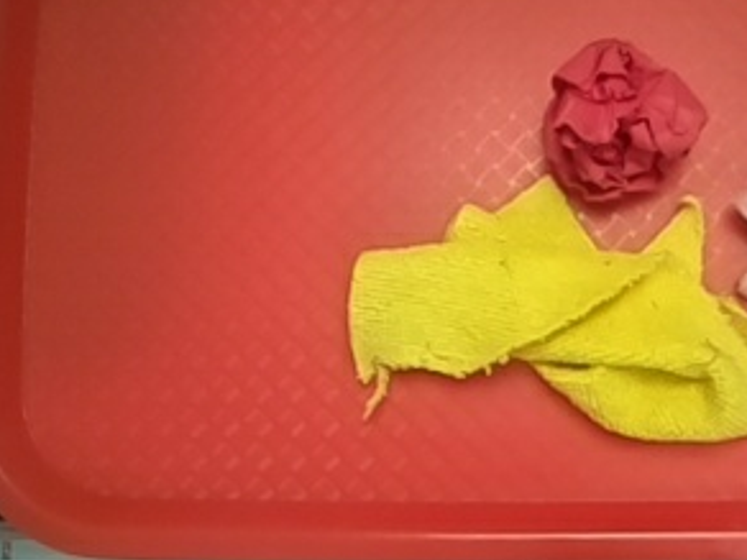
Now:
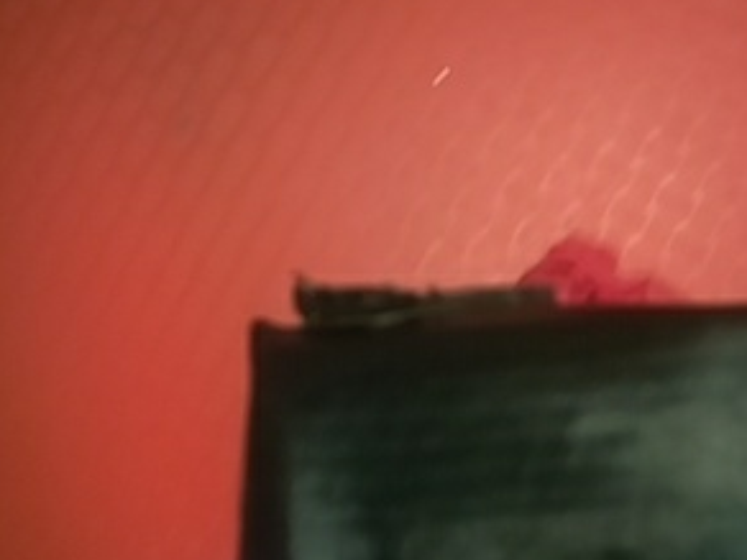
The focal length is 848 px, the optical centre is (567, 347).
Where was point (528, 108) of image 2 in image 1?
out of view
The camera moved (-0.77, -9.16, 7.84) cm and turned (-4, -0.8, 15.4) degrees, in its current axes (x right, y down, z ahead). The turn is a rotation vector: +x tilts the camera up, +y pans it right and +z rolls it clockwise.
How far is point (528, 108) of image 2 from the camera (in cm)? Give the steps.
Same point in image 1: out of view, so can't triangulate
Depth by eye ≈ 20.6 cm
